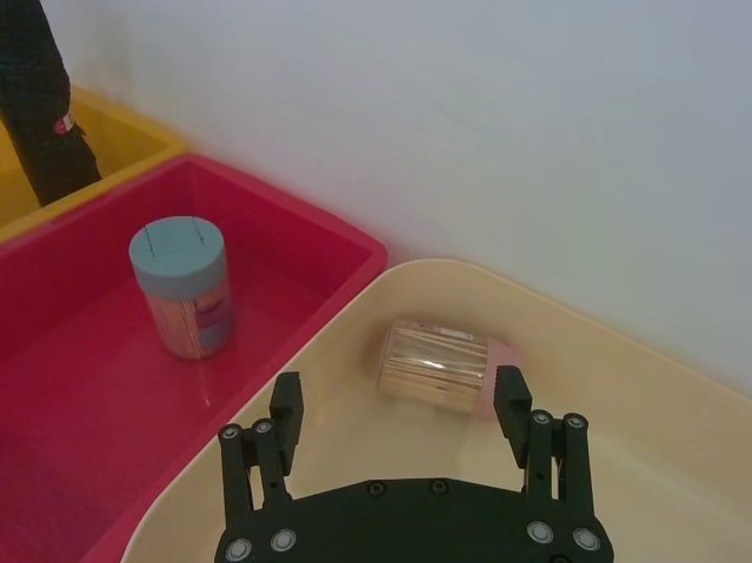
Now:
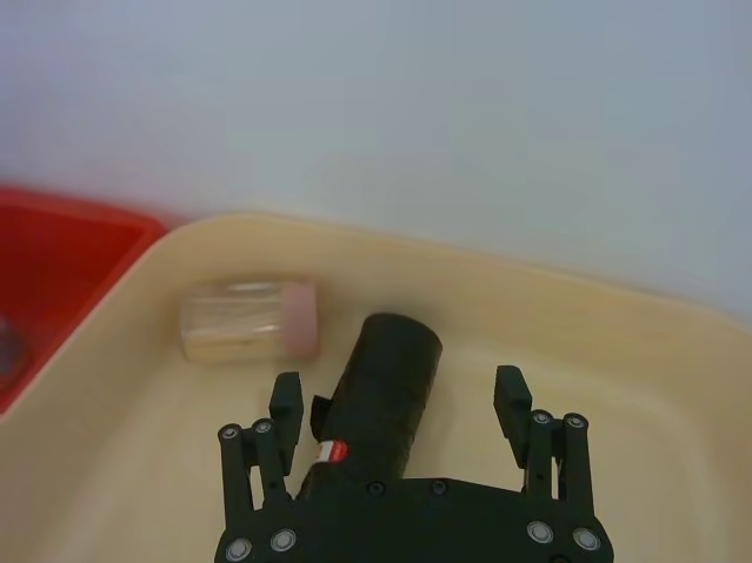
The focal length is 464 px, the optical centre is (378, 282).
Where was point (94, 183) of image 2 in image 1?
[331, 194]
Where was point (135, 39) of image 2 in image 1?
[438, 84]
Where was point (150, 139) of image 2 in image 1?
[403, 170]
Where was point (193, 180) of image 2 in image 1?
[427, 216]
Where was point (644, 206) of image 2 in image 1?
out of view
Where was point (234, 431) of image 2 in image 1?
on the gripper
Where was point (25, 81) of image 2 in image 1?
[316, 97]
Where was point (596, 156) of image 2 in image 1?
out of view
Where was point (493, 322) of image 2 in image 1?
[698, 447]
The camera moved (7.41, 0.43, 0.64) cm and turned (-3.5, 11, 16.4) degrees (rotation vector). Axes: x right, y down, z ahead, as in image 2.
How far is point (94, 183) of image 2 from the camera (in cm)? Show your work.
Same point in image 1: (331, 194)
Lens distortion: small
With the camera's turn undone = (331, 194) rotated by (3.5, -11, -16.4) degrees = (209, 191)
Shift in x = 209 − 94 = 115 px
Pixels from centre = 209 − 378 = -169 px
Depth = (focal length × move right − pixels from centre × move ahead) ÷ shift = (464 × 7.41 − (-169) × 0.64) ÷ 115 = (3438.24 − (-108.16)) ÷ 115 = 3546.4 ÷ 115 = 30.8 cm
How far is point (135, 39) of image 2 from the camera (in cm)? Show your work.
Same point in image 1: (438, 84)
Lens distortion: small
With the camera's turn undone = (438, 84) rotated by (3.5, -11, -16.4) degrees = (286, 52)
Shift in x = 286 − 135 = 151 px
Pixels from centre = 286 − 378 = -92 px
Depth = (focal length × move right − pixels from centre × move ahead) ÷ shift = (464 × 7.41 − (-92) × 0.64) ÷ 151 = (3438.24 − (-58.88)) ÷ 151 = 3497.12 ÷ 151 = 23.2 cm
